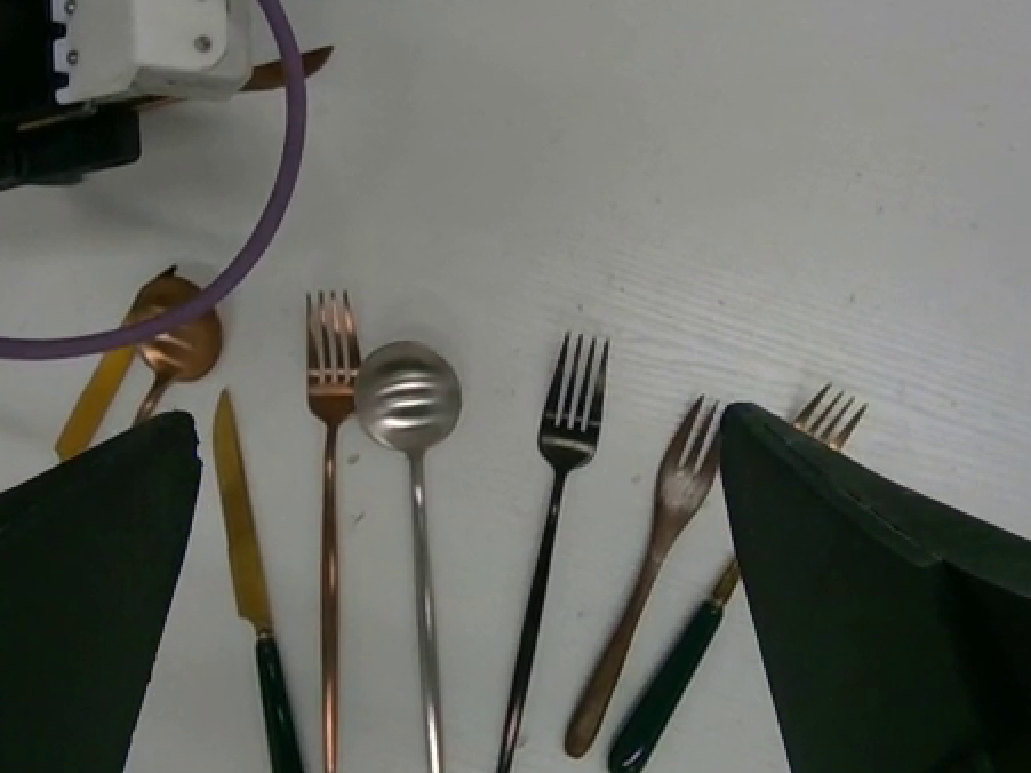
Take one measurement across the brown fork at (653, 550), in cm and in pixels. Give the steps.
Real size ≈ 16.3 cm
Endpoints: (567, 752), (717, 403)
Apparent size = √((717 - 567)² + (752 - 403)²) = 380 px
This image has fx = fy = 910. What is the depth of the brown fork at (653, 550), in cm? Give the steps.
Distance = focal length × real size / apparent size = 910 × 16.3 / 380 = 39.0 cm
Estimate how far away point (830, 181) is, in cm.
42.4
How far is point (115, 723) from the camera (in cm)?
11.5
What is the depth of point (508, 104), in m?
0.45
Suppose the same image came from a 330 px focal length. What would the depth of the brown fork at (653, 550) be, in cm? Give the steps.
Distance = focal length × real size / apparent size = 330 × 16.3 / 380 = 14.2 cm
